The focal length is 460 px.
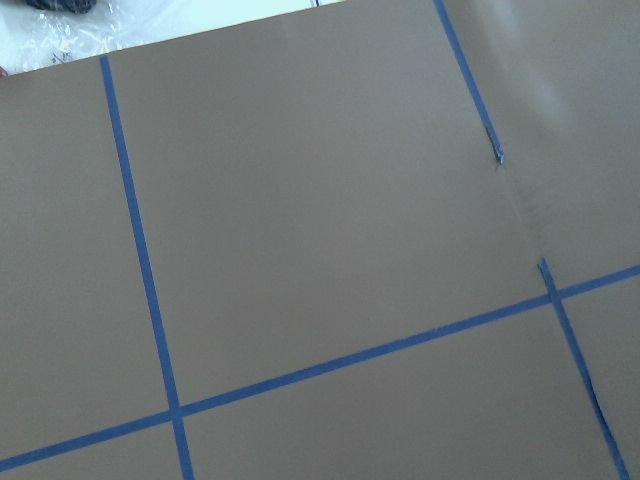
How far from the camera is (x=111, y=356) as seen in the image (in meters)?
0.454

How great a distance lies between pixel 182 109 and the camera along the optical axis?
52.2 cm

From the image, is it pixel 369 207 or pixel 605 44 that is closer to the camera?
pixel 369 207

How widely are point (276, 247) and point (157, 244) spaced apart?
0.124 metres

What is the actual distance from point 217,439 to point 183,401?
0.160ft

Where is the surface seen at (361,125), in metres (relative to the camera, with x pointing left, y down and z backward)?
(-0.047, -0.133, -0.530)

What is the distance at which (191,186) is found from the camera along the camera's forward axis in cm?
50.1

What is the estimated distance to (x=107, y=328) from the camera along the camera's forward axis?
1.512 feet

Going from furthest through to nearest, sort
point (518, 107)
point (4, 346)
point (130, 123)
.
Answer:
1. point (518, 107)
2. point (130, 123)
3. point (4, 346)

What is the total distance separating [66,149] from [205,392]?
0.988 feet

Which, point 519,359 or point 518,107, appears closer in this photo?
point 519,359

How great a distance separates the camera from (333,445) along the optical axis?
446mm

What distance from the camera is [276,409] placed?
45.1 cm

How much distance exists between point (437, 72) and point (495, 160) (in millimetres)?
127

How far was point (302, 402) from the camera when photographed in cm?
45.4

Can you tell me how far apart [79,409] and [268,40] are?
0.446 meters

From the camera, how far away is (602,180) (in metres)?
0.538

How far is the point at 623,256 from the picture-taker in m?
0.515

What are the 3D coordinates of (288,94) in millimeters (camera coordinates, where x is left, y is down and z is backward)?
(36, -170, -534)

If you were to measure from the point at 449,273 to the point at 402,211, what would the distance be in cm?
8.3

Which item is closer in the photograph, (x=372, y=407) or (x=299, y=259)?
(x=372, y=407)

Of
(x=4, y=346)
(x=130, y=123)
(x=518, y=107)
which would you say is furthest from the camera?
(x=518, y=107)

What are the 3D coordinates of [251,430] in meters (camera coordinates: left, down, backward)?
(0.066, 0.181, -0.446)
